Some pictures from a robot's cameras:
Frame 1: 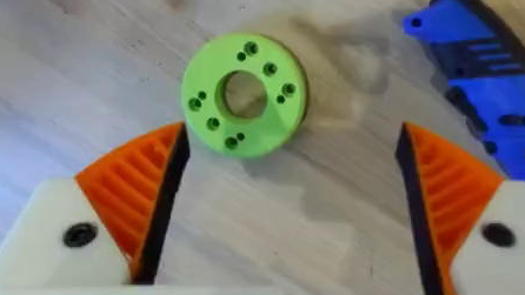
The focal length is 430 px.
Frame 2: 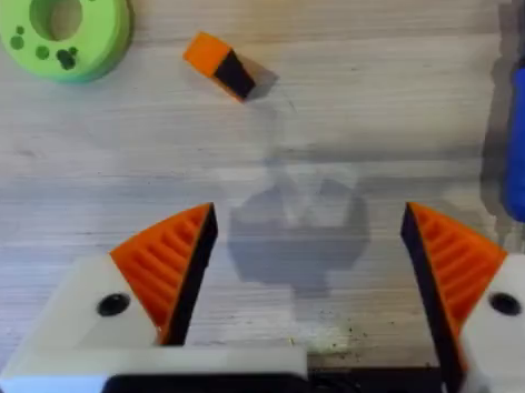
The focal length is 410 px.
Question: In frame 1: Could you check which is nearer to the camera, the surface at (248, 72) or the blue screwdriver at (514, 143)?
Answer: blue screwdriver at (514, 143)

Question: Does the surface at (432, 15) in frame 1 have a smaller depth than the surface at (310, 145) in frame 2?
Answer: Yep.

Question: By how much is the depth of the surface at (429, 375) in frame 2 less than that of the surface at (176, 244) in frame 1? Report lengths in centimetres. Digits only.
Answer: 7.6

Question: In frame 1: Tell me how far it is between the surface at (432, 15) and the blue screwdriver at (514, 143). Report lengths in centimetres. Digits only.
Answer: 9.2

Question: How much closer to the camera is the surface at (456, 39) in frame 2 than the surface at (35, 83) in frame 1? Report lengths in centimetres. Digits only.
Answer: 8.2

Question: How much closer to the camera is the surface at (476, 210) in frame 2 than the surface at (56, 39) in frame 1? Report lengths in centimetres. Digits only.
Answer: 6.1

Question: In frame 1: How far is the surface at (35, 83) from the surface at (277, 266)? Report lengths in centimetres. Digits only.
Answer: 24.7

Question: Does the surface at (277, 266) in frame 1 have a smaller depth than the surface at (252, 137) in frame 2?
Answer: Nope.

